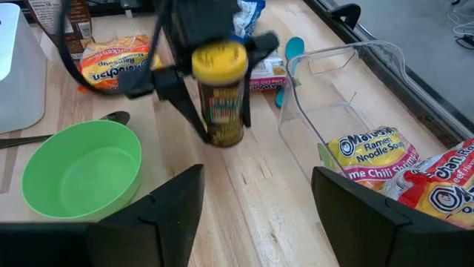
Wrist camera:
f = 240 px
Prompt: Which way — right or left — should the gripper move to back off from the green bowl at x=81, y=181? Return JSON.
Response: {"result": "right"}

Prompt: If the green bowl at x=81, y=181 stays put, which way does the yellow-lidded jar go to reach it, right or left? Return JSON.
Response: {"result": "left"}

Prompt: To place the green bowl at x=81, y=181 at the yellow-lidded jar, would a person move it down or up in the picture? Return JSON.
Response: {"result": "up"}

